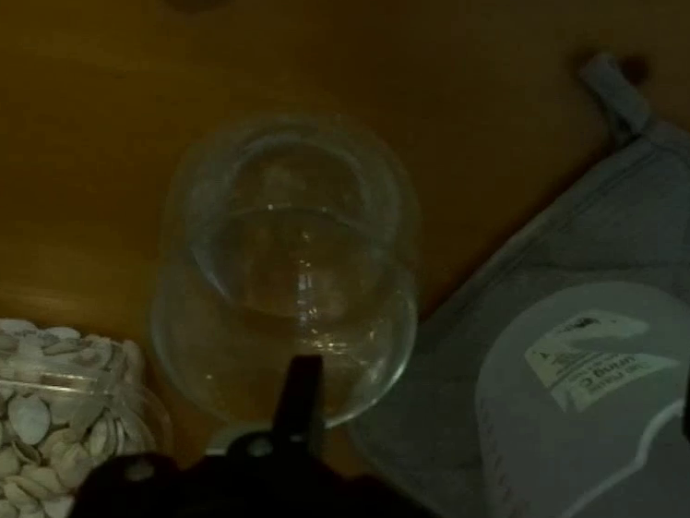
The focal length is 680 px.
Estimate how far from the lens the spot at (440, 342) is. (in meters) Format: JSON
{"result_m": 0.304}

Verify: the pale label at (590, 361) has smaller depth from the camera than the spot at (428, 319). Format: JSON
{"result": true}

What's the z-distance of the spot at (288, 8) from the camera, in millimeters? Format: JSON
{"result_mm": 251}

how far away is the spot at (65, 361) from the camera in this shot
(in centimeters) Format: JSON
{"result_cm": 28.3}

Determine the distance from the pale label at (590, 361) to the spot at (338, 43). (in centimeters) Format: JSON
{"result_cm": 14.7}

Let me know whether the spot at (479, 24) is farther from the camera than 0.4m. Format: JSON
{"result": false}

